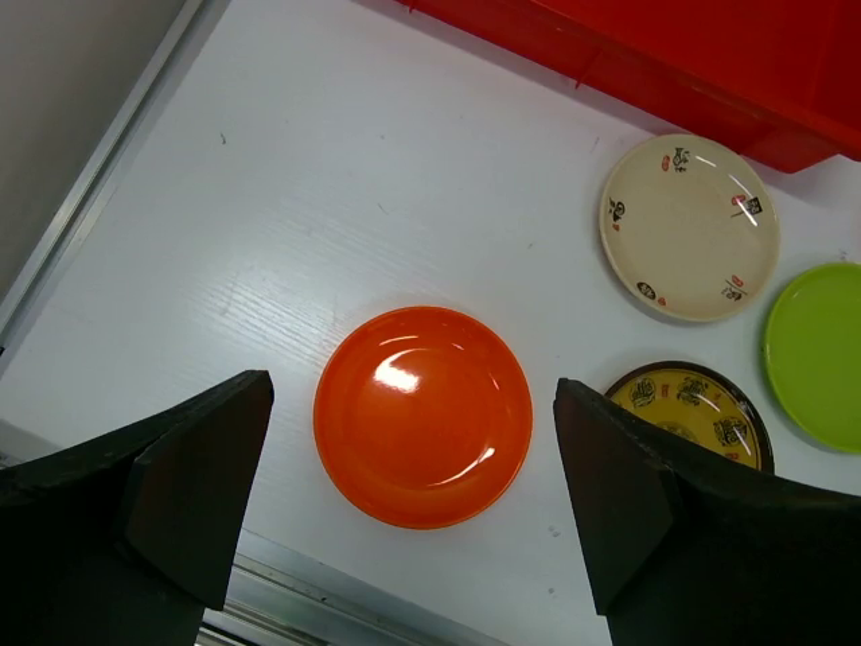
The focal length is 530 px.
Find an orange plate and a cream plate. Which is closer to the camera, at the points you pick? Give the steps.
Orange plate: at (423, 404), depth ≈ 37.2 cm
Cream plate: at (689, 225), depth ≈ 42.1 cm
Compare the depths: 37.2 < 42.1
Answer: orange plate
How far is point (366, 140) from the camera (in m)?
0.395
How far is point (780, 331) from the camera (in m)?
0.411
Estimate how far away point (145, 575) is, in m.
0.087
